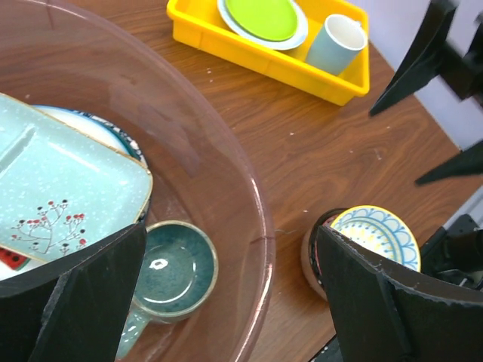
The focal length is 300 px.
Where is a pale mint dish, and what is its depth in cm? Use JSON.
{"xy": [72, 190], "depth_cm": 31.2}
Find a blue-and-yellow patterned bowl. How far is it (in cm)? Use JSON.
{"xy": [371, 226], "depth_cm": 38.2}
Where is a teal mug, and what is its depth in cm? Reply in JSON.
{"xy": [178, 274], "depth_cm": 35.4}
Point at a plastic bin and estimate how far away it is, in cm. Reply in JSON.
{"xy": [200, 28], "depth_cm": 46.5}
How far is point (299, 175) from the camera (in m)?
0.485
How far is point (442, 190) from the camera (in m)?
0.584
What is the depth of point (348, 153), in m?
0.539
